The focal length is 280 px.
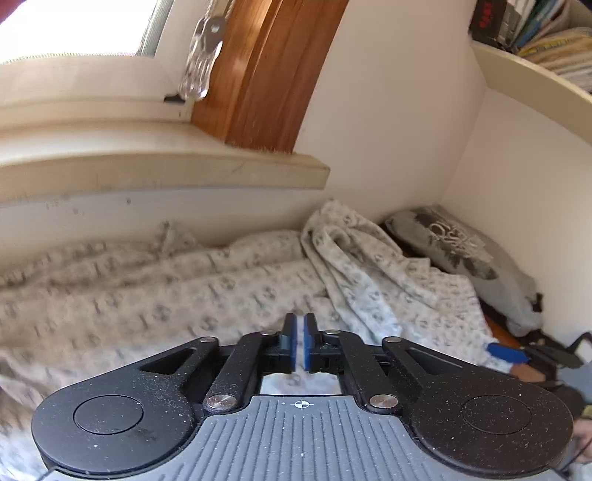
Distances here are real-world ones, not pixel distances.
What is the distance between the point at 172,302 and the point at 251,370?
0.373ft

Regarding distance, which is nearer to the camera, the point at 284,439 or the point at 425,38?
the point at 284,439

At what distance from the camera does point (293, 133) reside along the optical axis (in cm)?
25.4

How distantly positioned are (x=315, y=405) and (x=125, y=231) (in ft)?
0.716

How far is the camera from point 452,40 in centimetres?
33.7

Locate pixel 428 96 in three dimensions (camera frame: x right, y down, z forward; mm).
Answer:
(222, -275, 395)

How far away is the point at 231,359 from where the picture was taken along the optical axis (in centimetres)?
7.9

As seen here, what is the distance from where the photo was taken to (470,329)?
26.5cm

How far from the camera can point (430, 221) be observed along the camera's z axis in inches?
19.62

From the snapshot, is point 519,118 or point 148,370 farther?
point 519,118

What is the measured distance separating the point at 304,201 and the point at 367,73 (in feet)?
0.614

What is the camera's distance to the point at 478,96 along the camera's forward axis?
20.43 inches

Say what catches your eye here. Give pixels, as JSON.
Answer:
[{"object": "bookshelf", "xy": [533, 67]}]

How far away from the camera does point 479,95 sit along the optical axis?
1.715 feet

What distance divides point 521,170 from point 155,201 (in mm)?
781

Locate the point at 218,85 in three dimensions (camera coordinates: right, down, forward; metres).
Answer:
(-0.079, -0.155, 0.214)

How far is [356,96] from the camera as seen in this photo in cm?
29.8

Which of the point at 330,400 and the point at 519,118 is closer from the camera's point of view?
the point at 330,400
